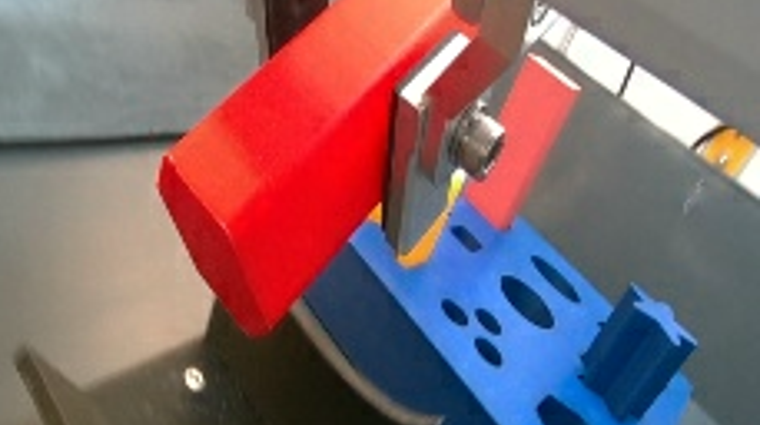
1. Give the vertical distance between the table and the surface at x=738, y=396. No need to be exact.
About 0.03 metres.
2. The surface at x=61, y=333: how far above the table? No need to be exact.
About 0.00 metres.
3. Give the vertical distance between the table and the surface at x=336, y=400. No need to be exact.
About 0.05 metres.
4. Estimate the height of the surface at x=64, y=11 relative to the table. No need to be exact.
About 0.05 metres.
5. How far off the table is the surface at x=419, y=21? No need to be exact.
About 0.18 metres.
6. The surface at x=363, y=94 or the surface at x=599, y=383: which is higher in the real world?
The surface at x=363, y=94.
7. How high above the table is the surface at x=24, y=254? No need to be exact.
About 0.00 metres.
